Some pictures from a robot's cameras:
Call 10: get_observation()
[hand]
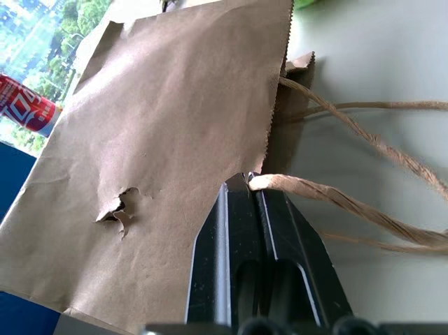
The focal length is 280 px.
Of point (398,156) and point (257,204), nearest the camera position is point (257,204).
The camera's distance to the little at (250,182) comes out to 8.7 cm.
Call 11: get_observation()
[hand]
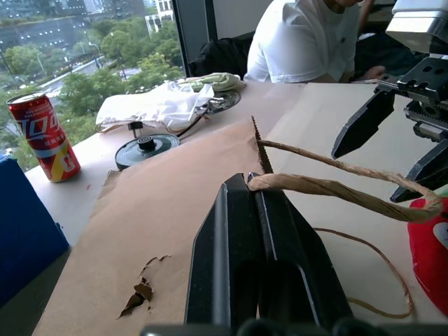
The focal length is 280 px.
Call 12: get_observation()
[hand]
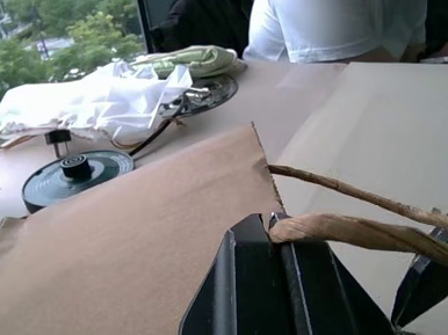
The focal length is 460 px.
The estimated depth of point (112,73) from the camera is 67.2 cm.
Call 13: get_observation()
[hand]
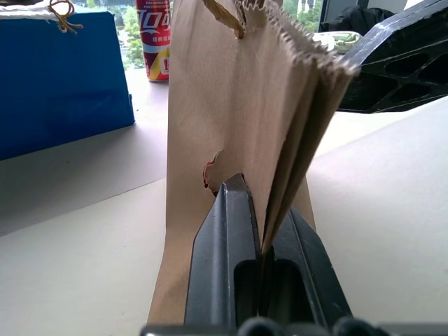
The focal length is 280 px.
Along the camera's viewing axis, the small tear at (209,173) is 12.5 cm out.
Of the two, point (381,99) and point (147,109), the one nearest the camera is point (381,99).
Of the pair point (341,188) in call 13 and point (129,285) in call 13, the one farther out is point (341,188) in call 13.
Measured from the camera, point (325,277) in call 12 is 6.7 cm away.
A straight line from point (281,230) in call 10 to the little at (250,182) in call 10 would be 2.3 cm long.
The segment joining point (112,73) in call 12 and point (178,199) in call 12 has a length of 52.6 cm.
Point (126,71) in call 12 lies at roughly 67.8 cm from the camera.
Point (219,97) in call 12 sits 67.3 cm from the camera.
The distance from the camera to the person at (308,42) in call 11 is 83.4 cm.
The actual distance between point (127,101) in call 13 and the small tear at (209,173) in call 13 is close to 23.5 cm.
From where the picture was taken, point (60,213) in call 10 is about 15.4 cm away.
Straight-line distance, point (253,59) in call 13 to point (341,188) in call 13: 17.5 cm.
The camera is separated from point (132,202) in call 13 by 21.6 cm.
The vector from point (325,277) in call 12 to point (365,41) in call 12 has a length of 87.1 cm.
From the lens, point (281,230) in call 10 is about 6.7 cm away.
